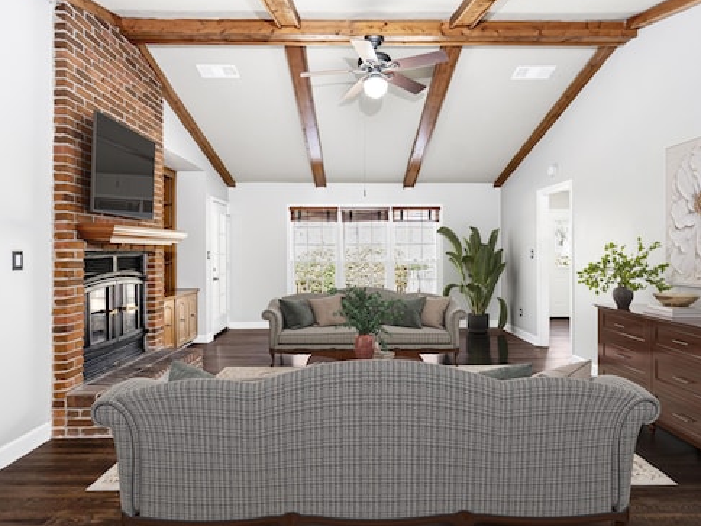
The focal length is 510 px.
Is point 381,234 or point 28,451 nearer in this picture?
point 28,451

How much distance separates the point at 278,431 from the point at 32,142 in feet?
9.04

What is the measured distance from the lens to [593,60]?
16.5ft

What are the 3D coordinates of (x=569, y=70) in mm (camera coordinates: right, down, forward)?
(2319, -2036, 5257)

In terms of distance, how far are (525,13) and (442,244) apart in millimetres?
4496

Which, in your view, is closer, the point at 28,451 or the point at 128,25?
the point at 28,451

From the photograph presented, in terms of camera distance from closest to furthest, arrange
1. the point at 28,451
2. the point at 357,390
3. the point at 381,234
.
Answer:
1. the point at 357,390
2. the point at 28,451
3. the point at 381,234

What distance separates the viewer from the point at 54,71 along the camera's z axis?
370 cm

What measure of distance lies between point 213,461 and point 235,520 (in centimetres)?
27

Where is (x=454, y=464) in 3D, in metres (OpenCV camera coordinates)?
(0.43, 0.83, 2.12)

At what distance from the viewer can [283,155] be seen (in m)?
7.32

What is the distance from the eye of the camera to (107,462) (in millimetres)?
3298

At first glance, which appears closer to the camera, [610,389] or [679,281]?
[610,389]

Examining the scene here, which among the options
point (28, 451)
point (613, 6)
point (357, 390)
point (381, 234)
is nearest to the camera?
point (357, 390)

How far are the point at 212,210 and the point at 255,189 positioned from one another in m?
1.10

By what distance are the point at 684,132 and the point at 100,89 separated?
4655mm

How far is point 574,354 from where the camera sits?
5.79 metres

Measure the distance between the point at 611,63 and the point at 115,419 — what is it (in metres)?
5.18

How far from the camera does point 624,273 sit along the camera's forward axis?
3.97 m

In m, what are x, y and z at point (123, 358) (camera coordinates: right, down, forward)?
(-2.01, 0.85, 4.67)

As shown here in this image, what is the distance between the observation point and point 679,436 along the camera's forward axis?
127 inches

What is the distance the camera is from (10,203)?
10.9ft

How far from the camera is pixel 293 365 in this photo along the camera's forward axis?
5387mm
